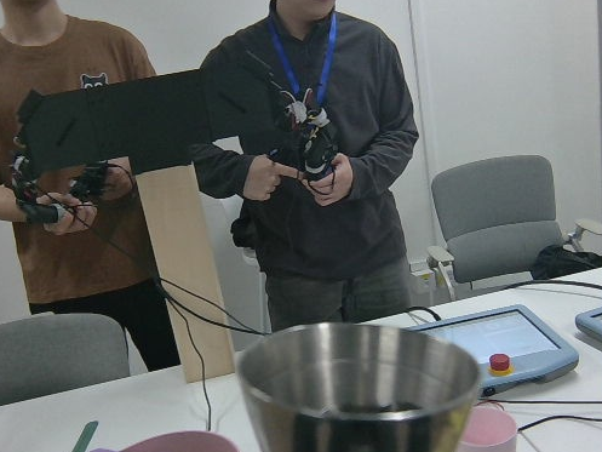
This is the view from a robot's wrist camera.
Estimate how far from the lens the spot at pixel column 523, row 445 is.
27.8 inches
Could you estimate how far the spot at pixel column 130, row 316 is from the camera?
55.6 inches
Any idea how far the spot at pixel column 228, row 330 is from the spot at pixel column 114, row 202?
19.9 inches
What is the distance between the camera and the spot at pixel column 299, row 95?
51.4 inches
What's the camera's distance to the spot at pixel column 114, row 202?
53.1 inches
